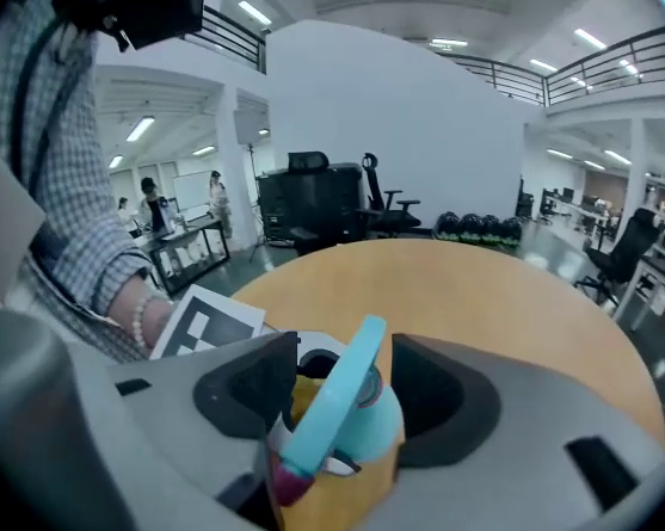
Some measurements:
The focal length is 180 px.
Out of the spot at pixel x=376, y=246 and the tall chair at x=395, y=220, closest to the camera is the spot at pixel x=376, y=246.
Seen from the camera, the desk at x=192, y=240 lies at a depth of 1.96 m.
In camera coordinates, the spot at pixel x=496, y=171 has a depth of 1.71 m.
